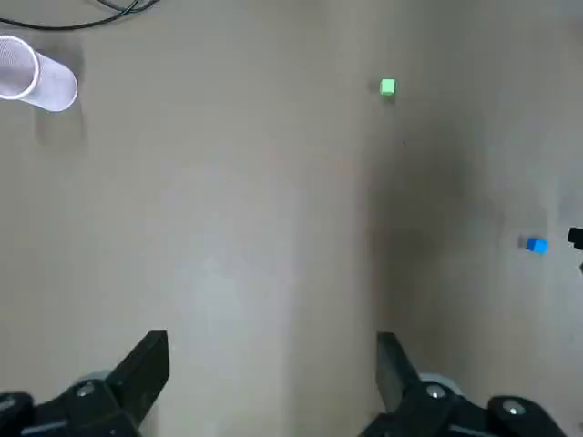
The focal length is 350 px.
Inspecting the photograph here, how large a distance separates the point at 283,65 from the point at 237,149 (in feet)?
0.533

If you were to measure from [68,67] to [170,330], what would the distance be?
49.8 cm

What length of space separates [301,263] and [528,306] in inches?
15.79

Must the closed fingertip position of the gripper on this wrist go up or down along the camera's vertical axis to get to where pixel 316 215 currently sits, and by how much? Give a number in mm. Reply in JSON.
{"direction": "up", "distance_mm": 65}

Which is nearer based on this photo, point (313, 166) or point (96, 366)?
point (313, 166)

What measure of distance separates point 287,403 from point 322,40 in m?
0.641

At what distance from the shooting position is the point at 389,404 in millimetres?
115

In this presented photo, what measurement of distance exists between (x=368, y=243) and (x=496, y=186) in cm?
23.5

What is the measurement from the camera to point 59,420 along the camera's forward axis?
0.090 m

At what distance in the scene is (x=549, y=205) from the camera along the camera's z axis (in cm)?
59.1

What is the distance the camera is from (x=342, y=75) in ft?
1.940

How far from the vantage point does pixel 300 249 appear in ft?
2.027

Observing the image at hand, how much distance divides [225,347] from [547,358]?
567 millimetres

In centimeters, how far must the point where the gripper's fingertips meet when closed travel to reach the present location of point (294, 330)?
49.4

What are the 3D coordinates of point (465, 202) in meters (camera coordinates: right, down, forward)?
(0.292, -0.036, 0.598)

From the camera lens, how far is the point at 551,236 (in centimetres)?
59.5

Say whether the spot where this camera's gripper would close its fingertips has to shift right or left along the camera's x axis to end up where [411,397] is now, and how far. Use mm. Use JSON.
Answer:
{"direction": "right", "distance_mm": 40}

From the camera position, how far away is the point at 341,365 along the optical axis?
631 mm

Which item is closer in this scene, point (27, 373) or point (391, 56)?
point (391, 56)

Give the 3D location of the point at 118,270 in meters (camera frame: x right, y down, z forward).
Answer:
(-0.315, 0.086, 0.636)

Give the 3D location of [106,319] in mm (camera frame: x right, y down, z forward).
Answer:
(-343, 176, 645)

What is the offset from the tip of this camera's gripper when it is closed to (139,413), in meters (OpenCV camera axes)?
(-0.043, 0.013, -0.040)

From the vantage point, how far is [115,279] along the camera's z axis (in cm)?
63.8

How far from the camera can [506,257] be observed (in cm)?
60.2

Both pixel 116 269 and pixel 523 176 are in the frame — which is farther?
pixel 116 269
